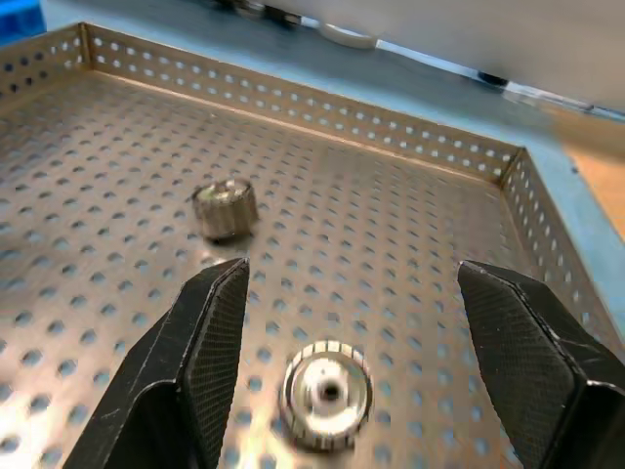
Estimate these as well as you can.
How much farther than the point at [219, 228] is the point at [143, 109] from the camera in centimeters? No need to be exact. 10 centimeters.
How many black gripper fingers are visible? There are two black gripper fingers.
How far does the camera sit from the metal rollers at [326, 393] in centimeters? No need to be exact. 15 centimeters.
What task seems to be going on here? Picking up a small metal part from a tray.
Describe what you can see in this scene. A shallow metal tray full of small holes sits on a blue surface, with small ribbed metal cylinders resting in it. Two black gripper fingers reach in from the bottom of the view. The background is blurry, with a pale grey shape along the top and a bit of bright blue at the upper left.
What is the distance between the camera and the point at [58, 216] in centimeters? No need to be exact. 20 centimeters.
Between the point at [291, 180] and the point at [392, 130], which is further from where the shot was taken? The point at [392, 130].
